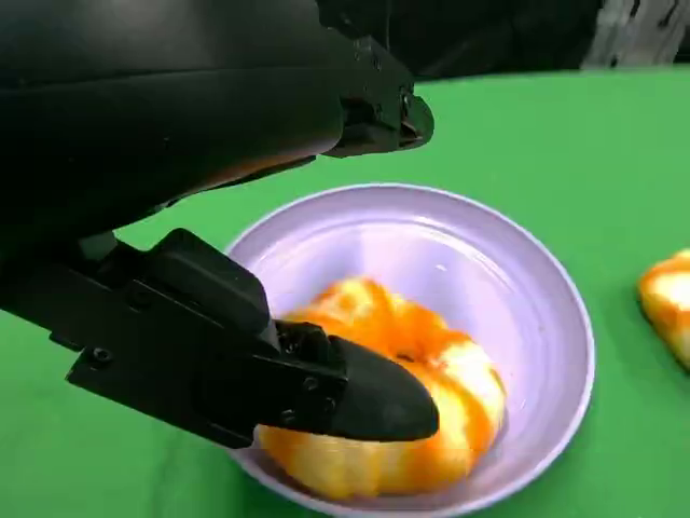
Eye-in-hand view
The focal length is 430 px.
Where in the image can you see any bread?
Answer: 442,372
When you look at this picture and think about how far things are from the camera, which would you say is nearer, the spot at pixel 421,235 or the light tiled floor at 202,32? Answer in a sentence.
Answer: I can't find the light tiled floor in this picture.
Distance of the spot at pixel 505,310 from the lens (mm)? A rough figure will do. Tell me briefly.
Answer: 239 mm.
